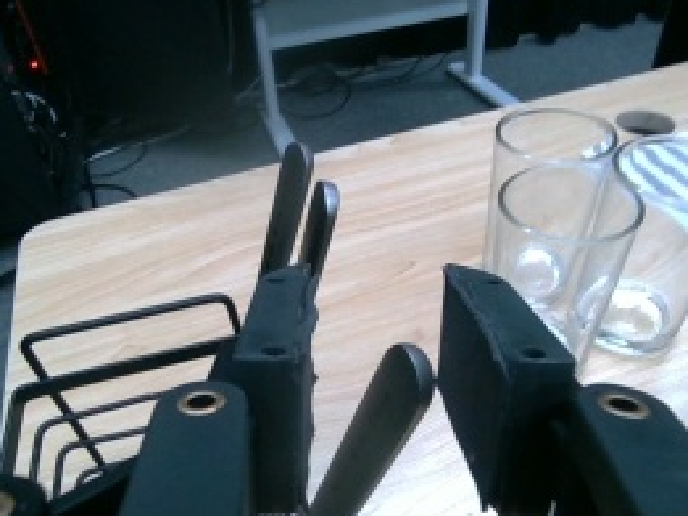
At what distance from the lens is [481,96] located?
78.96 inches

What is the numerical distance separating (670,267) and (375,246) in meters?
0.194

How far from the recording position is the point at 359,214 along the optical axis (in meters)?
0.453

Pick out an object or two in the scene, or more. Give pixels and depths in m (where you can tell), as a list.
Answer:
- upright utensil handle (359,456): 0.096 m
- basket (98,359)

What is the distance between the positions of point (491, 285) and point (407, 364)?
2.6 cm

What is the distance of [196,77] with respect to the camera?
5.394 ft

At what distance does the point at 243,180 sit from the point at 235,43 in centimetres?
156.2

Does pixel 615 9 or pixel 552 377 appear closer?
pixel 552 377

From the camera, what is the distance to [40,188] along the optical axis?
1.371 meters

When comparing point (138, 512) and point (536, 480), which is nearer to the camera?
point (138, 512)

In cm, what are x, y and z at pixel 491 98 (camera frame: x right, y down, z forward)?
(48.7, -52.7, 193.5)

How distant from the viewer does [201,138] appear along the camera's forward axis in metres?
1.898

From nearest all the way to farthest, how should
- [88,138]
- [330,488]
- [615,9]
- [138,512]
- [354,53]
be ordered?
[138,512], [330,488], [88,138], [354,53], [615,9]

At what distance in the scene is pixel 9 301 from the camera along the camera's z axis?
52.58 inches

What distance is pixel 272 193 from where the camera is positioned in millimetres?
481

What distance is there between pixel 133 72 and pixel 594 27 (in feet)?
6.166

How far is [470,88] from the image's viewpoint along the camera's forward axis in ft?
6.743

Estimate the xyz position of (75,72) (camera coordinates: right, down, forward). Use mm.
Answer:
(-837, -577, 1766)
